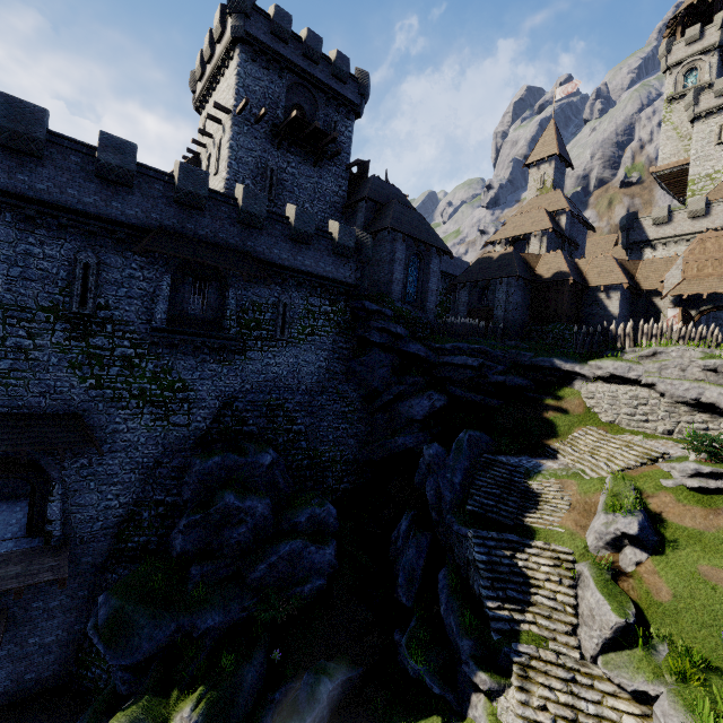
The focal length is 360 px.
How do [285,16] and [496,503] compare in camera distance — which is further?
[285,16]

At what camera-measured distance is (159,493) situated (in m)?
17.4

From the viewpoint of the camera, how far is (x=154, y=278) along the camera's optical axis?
1714 centimetres

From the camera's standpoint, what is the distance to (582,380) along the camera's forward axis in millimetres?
23938

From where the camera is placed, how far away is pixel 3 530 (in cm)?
1595

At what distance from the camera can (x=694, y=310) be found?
2642 centimetres

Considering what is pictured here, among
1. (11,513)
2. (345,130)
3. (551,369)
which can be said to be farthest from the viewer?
(345,130)

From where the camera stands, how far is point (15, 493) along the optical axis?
18938 mm

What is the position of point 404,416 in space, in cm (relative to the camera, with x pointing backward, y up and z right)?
(-2409, -365, 290)

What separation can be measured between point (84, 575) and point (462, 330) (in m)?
26.9

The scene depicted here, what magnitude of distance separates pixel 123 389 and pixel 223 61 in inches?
980

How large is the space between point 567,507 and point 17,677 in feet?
80.0

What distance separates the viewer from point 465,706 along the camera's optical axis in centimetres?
1210

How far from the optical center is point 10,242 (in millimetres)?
14078

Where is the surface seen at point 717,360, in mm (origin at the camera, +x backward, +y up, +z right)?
(-19312, 30, 19041)

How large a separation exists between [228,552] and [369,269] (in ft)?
66.2

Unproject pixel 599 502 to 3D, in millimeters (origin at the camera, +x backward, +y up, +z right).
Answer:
(-15984, -6219, 10515)

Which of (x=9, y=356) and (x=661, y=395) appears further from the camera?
(x=661, y=395)

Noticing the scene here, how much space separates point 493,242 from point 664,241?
734 inches

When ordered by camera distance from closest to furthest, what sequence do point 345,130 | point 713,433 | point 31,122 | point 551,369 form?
point 31,122 < point 713,433 < point 551,369 < point 345,130

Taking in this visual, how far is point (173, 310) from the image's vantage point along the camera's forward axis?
18.1 meters

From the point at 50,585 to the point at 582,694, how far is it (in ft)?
66.7

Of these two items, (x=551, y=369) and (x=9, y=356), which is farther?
(x=551, y=369)
